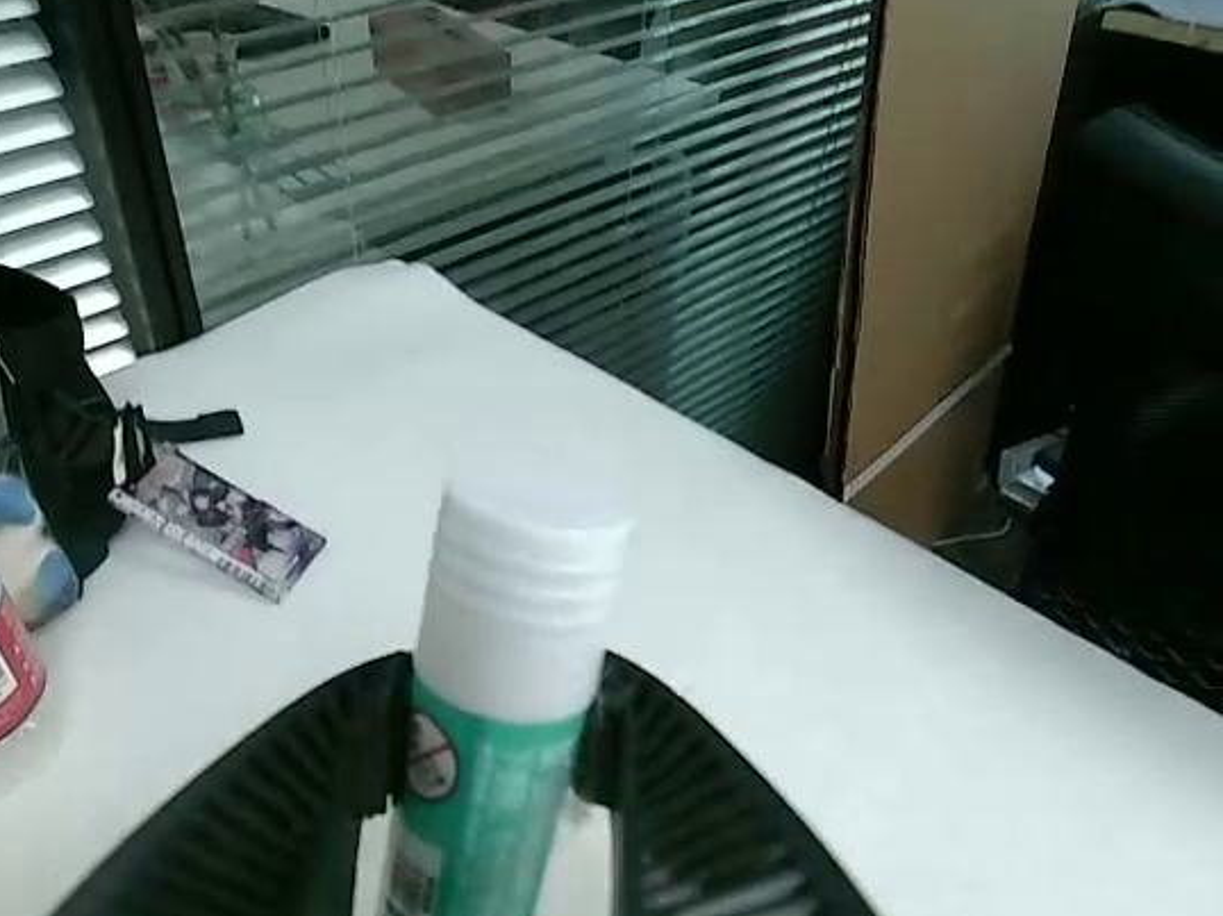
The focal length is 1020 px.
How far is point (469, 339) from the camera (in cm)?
69.9
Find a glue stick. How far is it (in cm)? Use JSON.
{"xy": [528, 558], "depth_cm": 11.7}
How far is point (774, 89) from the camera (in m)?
1.063
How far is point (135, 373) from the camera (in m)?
0.677
